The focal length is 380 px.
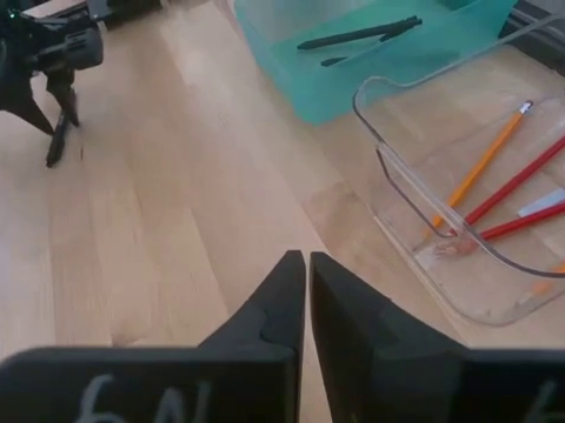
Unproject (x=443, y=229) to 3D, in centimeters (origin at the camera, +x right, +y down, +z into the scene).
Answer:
(12.4, 1.4, 30.0)

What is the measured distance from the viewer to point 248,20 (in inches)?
16.41

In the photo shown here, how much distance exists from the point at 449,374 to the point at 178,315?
11.09 inches

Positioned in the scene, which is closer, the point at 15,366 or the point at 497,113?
the point at 15,366

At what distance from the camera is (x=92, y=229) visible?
0.361 meters

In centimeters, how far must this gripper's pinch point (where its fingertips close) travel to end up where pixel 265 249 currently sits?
20.8

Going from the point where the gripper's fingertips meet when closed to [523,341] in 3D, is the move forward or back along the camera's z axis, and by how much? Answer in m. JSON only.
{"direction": "forward", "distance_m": 0.137}

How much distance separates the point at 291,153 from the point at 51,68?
0.267 m

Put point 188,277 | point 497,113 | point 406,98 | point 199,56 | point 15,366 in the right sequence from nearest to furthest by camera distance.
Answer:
point 15,366 < point 188,277 < point 497,113 < point 406,98 < point 199,56

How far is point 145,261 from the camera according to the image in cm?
33.0

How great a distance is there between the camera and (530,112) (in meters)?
0.350

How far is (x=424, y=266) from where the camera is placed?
286 mm

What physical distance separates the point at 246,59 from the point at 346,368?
0.459 m

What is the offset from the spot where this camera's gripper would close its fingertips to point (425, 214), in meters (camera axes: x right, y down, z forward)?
(0.106, -0.016, 0.200)

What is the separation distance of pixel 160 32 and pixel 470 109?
17.12 inches

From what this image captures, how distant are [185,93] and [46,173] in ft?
0.595

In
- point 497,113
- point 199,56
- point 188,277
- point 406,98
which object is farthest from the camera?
point 199,56

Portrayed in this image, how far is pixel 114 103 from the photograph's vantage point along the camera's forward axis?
1.548ft

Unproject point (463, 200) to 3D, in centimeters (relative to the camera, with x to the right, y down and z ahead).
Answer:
(14.5, -0.9, 31.1)

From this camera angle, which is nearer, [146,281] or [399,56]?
[146,281]

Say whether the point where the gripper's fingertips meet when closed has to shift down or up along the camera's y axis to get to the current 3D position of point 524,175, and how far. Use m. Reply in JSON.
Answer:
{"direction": "up", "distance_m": 0.047}

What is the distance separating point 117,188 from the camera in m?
0.387

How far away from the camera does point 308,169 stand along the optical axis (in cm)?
35.6

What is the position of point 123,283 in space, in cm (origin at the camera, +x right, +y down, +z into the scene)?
(-13.5, 6.1, 32.1)

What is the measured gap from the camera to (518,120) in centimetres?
34.2

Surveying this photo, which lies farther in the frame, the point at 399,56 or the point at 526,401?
the point at 399,56

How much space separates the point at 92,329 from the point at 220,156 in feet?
0.635
